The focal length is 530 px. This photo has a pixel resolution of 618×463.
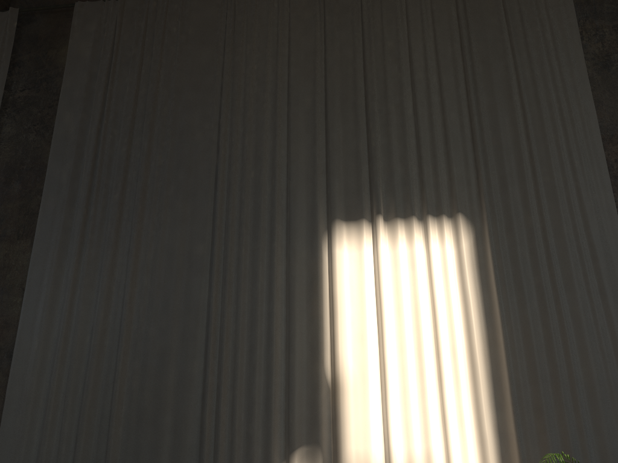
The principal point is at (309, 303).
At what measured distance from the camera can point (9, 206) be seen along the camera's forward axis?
7.78 metres

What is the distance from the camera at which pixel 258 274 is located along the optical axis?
682 cm

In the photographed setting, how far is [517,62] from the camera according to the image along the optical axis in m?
7.38

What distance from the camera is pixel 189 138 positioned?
7605 mm

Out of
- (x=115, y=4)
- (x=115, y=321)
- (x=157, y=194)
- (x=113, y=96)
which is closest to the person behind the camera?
(x=115, y=321)

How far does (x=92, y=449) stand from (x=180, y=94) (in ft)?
16.9

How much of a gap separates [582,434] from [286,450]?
329cm

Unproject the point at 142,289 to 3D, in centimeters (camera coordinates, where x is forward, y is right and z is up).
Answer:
(695, -219, 18)

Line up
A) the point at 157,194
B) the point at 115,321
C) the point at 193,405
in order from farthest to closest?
the point at 157,194
the point at 115,321
the point at 193,405

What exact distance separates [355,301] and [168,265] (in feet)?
8.26

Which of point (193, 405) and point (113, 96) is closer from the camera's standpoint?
point (193, 405)

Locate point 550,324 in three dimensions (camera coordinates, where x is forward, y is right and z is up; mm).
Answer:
(6216, 2833, -245)

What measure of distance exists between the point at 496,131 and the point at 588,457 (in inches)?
168

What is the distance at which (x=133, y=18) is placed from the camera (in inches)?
333

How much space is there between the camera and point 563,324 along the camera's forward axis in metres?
6.20

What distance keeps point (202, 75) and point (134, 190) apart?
2.07 metres

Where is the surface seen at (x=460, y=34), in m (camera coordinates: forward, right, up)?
(7.70, 2.20, 3.90)

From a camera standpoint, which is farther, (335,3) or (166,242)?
(335,3)

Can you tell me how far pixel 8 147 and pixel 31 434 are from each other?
447 centimetres

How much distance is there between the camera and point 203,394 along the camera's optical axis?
21.2 ft

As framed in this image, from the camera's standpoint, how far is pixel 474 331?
628 centimetres

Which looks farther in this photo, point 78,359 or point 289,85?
point 289,85

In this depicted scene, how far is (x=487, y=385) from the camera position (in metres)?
6.12
